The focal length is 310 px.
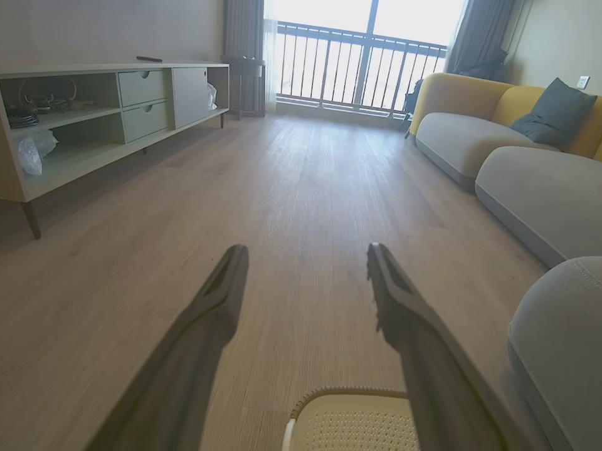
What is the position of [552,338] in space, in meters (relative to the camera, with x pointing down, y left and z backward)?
(0.205, -0.452, -0.521)

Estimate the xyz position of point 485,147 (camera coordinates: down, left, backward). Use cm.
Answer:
(-42.7, -100.5, -160.5)

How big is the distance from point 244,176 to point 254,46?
2.00m

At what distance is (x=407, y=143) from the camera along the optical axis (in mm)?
2734

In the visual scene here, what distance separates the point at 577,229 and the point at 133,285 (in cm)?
139.1

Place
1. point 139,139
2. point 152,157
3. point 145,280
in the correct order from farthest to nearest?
point 152,157 → point 139,139 → point 145,280

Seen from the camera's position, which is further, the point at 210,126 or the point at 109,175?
the point at 210,126

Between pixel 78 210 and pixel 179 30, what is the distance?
1.63 meters

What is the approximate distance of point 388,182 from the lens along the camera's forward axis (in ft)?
5.83

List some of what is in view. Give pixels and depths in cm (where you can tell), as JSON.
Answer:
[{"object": "railed balcony window", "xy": [357, 69]}, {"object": "dark grey pillow", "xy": [553, 112], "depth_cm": 159.6}, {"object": "low pale media cabinet", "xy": [74, 119], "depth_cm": 105.1}]

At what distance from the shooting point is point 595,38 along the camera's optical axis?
1.72m

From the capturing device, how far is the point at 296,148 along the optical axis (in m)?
2.21

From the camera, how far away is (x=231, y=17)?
284.4cm

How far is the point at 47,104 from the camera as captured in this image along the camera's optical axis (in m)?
1.05

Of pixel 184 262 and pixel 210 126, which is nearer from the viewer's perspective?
pixel 184 262

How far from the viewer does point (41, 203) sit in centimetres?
119.0

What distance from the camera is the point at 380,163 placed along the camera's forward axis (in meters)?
2.11

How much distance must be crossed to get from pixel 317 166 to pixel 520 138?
46.08 inches
